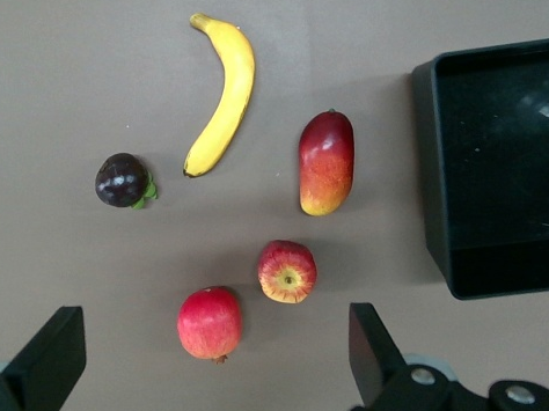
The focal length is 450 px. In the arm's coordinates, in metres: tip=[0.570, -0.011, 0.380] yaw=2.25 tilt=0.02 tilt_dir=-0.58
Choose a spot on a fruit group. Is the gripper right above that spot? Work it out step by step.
Fruit group: at (286, 268)
Where the gripper would land: (247, 165)
Gap right in the picture ~ 0.043 m
Gap up in the picture ~ -0.108 m
Picture right, in the arm's axes = (cos(yaw), sin(yaw)) = (cos(2.25), sin(2.25)) = (-0.628, 0.778)
Picture up, in the arm's axes = (-sin(yaw), cos(yaw)) = (-0.778, -0.628)
Move = gap right * picture right + gap up * picture up = 0.043 * (-0.628, 0.778) + (-0.108) * (-0.778, -0.628) = (0.057, 0.101) m
Goal = tip + move = (0.570, -0.011) + (0.057, 0.101) = (0.627, 0.090) m
Distance to move = sqrt(0.057**2 + 0.101**2) = 0.116 m
Lined up (within 0.02 m)? 0.116 >= 0.02, so no
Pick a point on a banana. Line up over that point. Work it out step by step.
Banana: at (233, 46)
Where the gripper would land: (247, 165)
Gap right in the picture ~ -0.011 m
Gap up in the picture ~ 0.139 m
Picture right, in the arm's axes = (cos(yaw), sin(yaw)) = (cos(2.25), sin(2.25)) = (-0.628, 0.778)
Picture up, in the arm's axes = (-sin(yaw), cos(yaw)) = (-0.778, -0.628)
Move = gap right * picture right + gap up * picture up = -0.011 * (-0.628, 0.778) + 0.139 * (-0.778, -0.628) = (-0.101, -0.096) m
Goal = tip + move = (0.570, -0.011) + (-0.101, -0.096) = (0.469, -0.107) m
Distance to move = sqrt((-0.101)**2 + (-0.096)**2) = 0.139 m
Lined up before the move (within 0.02 m)? 0.139 >= 0.02, so no
